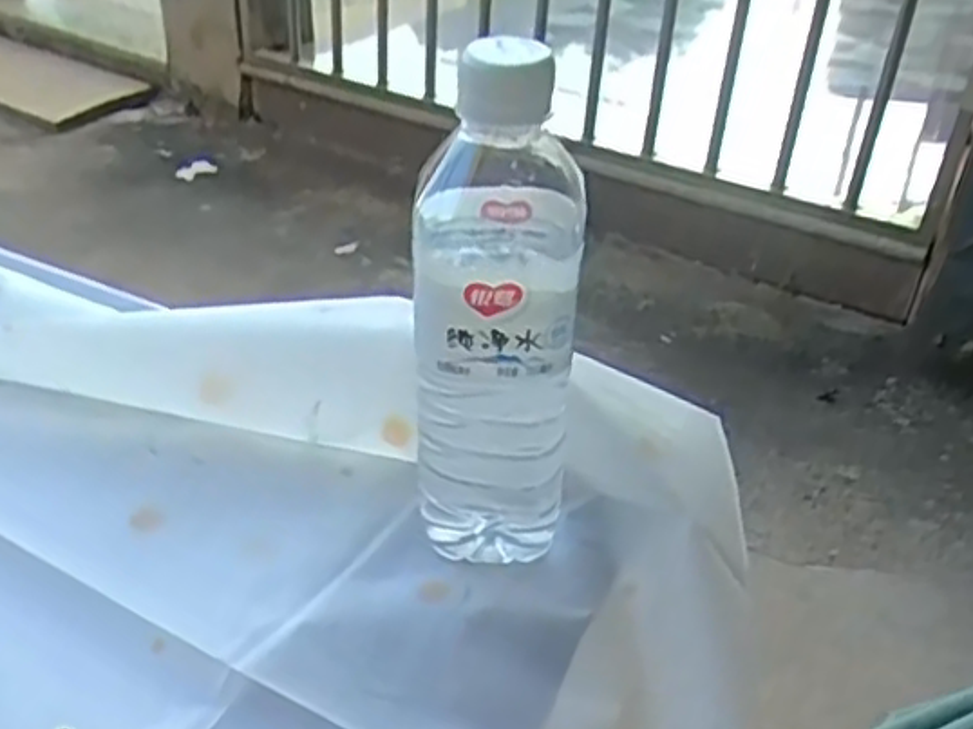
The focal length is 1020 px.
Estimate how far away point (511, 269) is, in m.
0.36
